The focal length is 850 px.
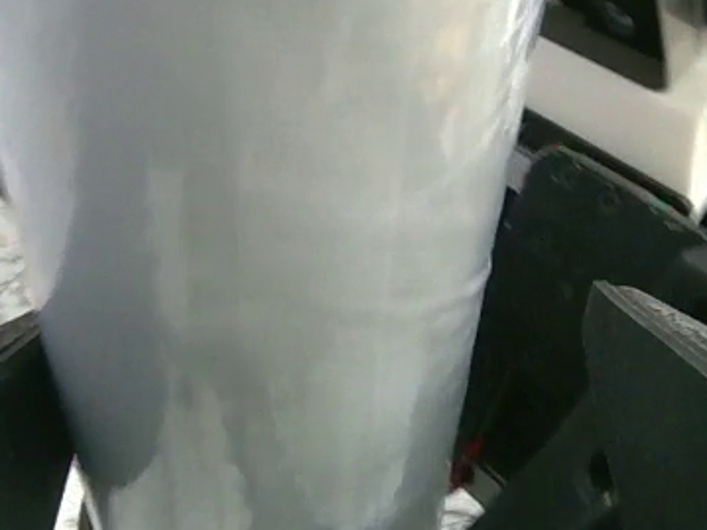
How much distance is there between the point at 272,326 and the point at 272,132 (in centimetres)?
2.5

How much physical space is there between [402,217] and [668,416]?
0.04m

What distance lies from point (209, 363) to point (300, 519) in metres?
0.03

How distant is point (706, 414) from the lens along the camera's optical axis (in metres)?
0.10

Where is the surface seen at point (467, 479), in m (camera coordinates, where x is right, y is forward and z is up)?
(0.029, 0.222, -0.055)

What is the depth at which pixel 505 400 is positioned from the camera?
0.670 ft

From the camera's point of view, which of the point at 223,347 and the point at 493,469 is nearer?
the point at 223,347

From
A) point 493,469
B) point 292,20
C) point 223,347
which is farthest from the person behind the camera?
point 493,469

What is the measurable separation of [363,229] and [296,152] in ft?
0.04

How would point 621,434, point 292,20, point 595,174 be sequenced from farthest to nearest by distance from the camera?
point 595,174
point 621,434
point 292,20

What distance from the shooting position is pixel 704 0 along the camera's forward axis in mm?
154

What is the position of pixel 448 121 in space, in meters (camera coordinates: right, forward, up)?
(0.010, 0.088, 0.015)

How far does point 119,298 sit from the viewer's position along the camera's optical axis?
9.5 cm

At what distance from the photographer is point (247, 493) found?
11.5 cm

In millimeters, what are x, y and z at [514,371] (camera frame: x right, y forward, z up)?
(37, 198, -24)

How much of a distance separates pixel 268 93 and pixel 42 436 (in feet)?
0.21

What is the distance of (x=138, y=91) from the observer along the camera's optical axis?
0.252ft

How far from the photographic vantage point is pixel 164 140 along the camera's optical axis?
8.0 centimetres

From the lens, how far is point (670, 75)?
0.538ft

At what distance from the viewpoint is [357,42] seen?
0.08 metres

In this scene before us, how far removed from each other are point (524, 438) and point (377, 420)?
0.333 feet

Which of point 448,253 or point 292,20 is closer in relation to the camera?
point 292,20

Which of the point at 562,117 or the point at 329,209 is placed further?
the point at 562,117
